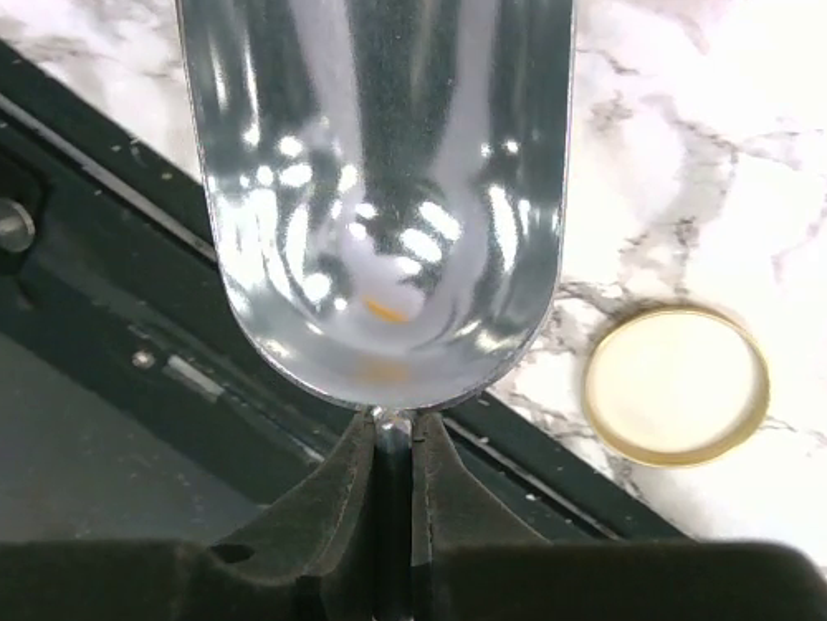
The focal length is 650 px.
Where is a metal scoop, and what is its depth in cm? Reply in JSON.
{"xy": [379, 85], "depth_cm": 10.7}
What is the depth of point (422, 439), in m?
0.12
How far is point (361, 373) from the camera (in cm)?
11.9
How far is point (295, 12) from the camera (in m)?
0.10
